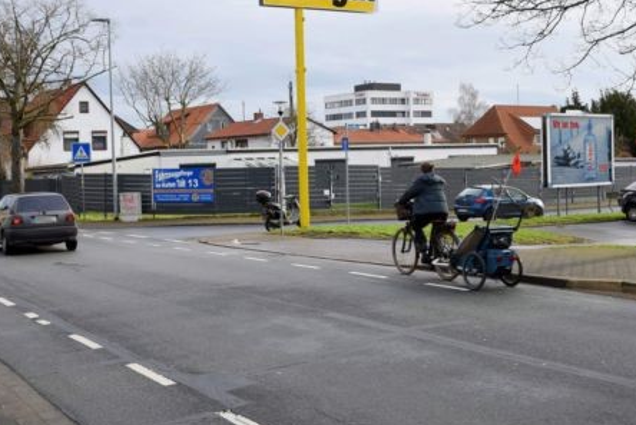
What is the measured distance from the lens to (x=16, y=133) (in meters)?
49.5

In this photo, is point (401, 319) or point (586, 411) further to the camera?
point (401, 319)

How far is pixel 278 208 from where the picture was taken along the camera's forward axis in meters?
28.4

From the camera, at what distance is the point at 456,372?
7.33m

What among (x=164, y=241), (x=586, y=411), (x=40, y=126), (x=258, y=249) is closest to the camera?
(x=586, y=411)

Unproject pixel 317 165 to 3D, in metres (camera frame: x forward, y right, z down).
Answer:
(40.77, -0.01, -2.24)

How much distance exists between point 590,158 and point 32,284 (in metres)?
23.5

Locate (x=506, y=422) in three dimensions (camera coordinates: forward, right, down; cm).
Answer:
(585, 129, 145)

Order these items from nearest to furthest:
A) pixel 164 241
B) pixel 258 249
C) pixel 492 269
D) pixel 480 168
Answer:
pixel 492 269 < pixel 258 249 < pixel 164 241 < pixel 480 168

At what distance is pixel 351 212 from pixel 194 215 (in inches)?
276

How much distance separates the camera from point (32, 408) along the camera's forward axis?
22.5ft

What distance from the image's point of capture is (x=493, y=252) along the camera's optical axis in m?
12.4

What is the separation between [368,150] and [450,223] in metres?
43.6

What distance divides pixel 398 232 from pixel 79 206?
32.4m

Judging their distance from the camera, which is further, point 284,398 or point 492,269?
point 492,269

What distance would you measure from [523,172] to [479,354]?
1537 inches

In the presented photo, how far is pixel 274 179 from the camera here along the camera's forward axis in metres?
38.8

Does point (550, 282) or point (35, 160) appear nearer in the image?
point (550, 282)

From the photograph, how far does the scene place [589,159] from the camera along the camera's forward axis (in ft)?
107

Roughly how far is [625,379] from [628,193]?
91.7 ft

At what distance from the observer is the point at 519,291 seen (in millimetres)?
12207

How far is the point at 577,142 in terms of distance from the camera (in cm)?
3214

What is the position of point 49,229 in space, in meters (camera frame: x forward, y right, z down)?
(21.58, -6.54, 0.41)
